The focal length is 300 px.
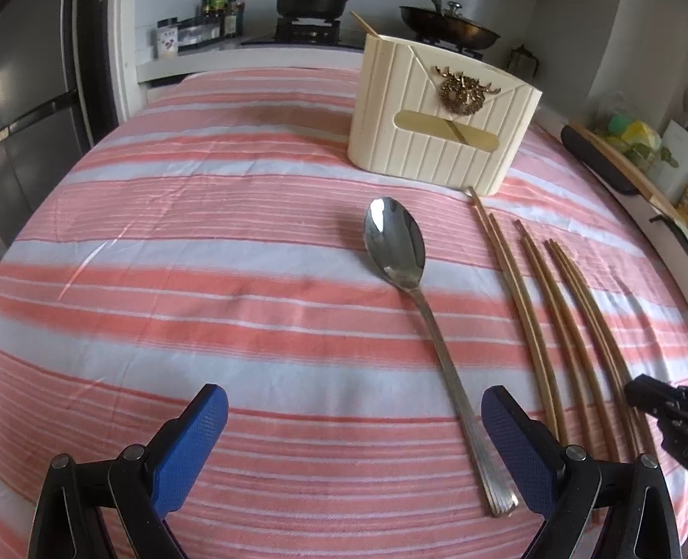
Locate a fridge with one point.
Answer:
(15, 97)

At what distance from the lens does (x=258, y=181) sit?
0.771 feet

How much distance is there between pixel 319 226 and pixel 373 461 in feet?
0.494

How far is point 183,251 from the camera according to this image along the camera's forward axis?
178mm

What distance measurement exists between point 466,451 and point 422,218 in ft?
0.551

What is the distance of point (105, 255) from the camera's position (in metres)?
0.167

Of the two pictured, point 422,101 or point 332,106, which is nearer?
point 422,101

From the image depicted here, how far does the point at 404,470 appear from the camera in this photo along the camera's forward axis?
0.369ft

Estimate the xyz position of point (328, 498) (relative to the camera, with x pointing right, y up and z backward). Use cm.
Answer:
(-0.7, -8.9, -10.1)

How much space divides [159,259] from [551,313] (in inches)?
10.82

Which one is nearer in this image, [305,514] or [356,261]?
[305,514]

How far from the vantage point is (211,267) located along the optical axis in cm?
17.2

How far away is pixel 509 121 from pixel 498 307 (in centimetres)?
16.5

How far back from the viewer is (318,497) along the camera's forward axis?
0.101 m

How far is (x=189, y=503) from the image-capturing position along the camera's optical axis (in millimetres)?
89

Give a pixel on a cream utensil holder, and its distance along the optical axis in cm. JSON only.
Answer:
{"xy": [441, 127], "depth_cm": 22.7}

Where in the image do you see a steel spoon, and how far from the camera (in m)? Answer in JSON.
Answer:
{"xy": [407, 290], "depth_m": 0.179}

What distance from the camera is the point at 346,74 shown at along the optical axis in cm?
54.0

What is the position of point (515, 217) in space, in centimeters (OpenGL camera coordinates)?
(16.7, 6.3, -26.1)

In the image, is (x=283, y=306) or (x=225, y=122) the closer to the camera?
(x=283, y=306)

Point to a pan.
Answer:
(448, 24)
